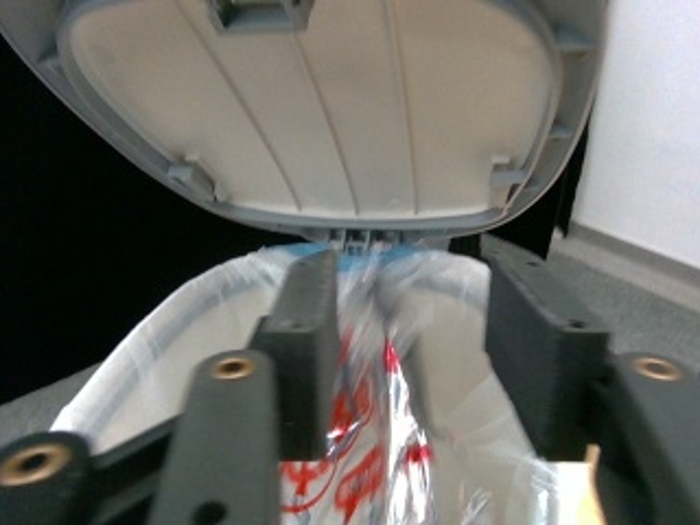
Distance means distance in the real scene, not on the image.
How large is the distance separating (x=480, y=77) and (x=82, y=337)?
1336mm

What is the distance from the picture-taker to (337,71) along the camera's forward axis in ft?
0.543

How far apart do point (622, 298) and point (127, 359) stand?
1.699 m

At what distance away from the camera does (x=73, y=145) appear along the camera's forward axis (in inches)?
40.84

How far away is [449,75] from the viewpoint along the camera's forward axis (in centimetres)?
15.6

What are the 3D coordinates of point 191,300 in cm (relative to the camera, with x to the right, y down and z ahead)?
(-8.4, 2.0, 25.8)

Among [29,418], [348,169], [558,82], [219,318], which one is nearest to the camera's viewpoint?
[558,82]

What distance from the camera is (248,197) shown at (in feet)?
0.859

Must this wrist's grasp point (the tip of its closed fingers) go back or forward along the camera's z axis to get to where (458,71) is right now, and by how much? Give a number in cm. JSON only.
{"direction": "forward", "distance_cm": 4.2}

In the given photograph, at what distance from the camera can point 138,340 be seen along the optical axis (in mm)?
226

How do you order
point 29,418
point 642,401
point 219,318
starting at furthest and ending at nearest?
point 29,418
point 219,318
point 642,401

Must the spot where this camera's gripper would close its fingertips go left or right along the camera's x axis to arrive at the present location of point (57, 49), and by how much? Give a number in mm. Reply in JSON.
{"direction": "left", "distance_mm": 112}

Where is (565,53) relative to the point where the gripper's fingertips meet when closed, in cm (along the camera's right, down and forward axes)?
(4.8, -6.7, 2.2)

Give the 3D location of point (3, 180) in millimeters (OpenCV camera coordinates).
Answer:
(-709, -168, 1003)

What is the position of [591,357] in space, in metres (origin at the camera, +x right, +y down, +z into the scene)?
(0.038, 0.015, 0.073)

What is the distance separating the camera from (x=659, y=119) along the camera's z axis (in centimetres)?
146.5

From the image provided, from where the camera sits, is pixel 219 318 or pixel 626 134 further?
pixel 626 134

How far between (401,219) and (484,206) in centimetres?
4.5

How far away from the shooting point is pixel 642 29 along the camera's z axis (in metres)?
1.410

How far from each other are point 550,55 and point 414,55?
41 mm

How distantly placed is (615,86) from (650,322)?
0.786 m

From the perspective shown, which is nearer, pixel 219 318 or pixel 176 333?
pixel 176 333

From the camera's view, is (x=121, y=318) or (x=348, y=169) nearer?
(x=348, y=169)

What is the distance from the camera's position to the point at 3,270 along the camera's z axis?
1.080 m

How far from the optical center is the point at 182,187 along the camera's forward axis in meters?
0.241

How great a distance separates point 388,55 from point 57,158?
3.594 feet

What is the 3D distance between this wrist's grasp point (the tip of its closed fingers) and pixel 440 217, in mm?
145
